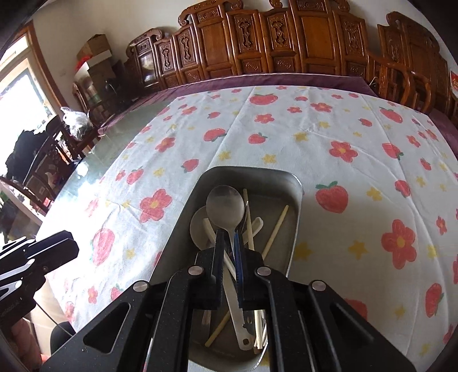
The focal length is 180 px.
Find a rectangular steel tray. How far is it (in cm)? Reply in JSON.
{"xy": [295, 183], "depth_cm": 18.2}
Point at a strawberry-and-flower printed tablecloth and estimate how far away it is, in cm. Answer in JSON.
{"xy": [343, 137], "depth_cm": 27.5}
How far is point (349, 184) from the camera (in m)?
0.22
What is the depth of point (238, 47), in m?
0.89
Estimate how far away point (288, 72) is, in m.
0.91
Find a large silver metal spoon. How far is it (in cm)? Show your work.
Position in the image: (226, 212)
Opposite edges: (207, 213), (239, 222)
Size in the image = sqrt((239 - 207)^2 + (222 - 213)^2) = 33 px
True size ≈ 3.8 cm
Distance = focal length * true size / size in the image = 180 * 3.8 / 33 = 20.7 cm
